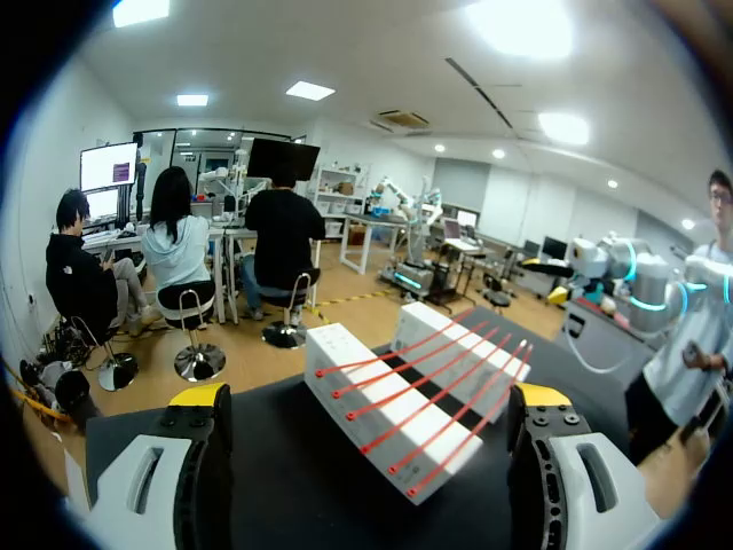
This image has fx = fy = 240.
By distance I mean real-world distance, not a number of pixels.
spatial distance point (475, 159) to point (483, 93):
3.24 m
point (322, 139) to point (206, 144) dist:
2.77 m
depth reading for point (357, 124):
4.20 m
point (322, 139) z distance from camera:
4.21 m
